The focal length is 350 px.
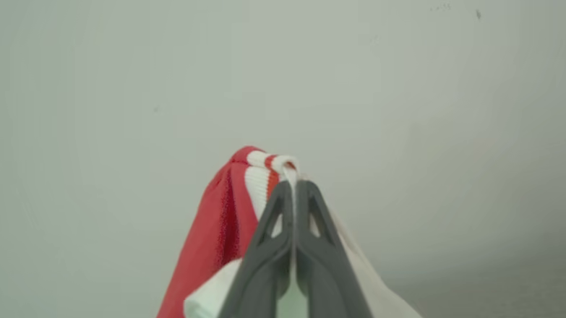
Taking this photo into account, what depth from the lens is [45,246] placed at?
503 mm

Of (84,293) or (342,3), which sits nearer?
(342,3)

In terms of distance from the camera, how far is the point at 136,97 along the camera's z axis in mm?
421

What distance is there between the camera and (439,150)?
0.421 m

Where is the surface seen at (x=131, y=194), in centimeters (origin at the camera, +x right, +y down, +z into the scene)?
(-20.3, 4.9, 46.7)

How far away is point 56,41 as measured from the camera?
401 mm

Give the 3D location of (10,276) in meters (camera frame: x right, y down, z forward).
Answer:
(-0.427, 0.184, 0.527)

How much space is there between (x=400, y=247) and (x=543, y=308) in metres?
0.179

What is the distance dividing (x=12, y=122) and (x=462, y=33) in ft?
1.775

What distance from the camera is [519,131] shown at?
407 mm

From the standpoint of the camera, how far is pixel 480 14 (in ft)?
1.211

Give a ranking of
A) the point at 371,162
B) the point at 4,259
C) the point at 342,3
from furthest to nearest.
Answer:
the point at 4,259
the point at 371,162
the point at 342,3

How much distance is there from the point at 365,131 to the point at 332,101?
0.054 metres

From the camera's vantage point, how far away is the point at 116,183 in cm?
46.2

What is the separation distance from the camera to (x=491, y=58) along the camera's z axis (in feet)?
1.256

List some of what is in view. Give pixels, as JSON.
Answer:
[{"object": "garment", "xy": [186, 298]}]

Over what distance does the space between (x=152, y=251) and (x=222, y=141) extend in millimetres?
203
